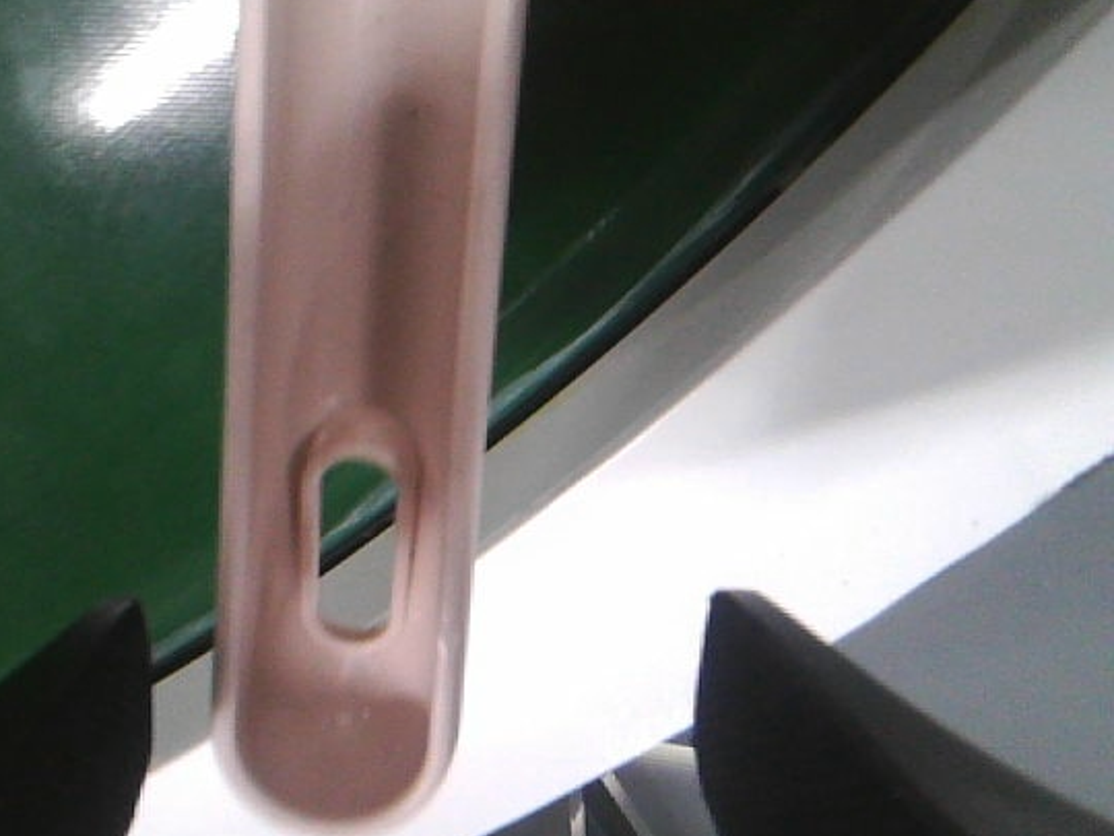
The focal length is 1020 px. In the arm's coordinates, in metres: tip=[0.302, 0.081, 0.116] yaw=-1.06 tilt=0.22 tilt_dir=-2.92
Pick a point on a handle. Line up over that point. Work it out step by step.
Handle: at (378, 62)
Going straight down, the gripper lands at: (431, 662)
Offset right in the image ≈ -0.008 m
Offset up in the image ≈ 0.063 m
Image right, in the arm's axes = (cos(yaw), sin(yaw)) = (cos(-1.06), sin(-1.06)) = (0.489, -0.872)
Image up, in the arm's axes = (-sin(yaw), cos(yaw)) = (0.872, 0.489)
Move = offset right × image right + offset up × image up = -0.008 × (0.489, -0.872) + 0.063 × (0.872, 0.489) = (0.051, 0.038) m
New position = tip + move = (0.302, 0.081) + (0.051, 0.038) = (0.353, 0.119) m
Distance to move = √(0.051² + 0.038²) = 0.064 m
Lined up before moving (within 0.02 m)? 0.064 ≥ 0.02, so no
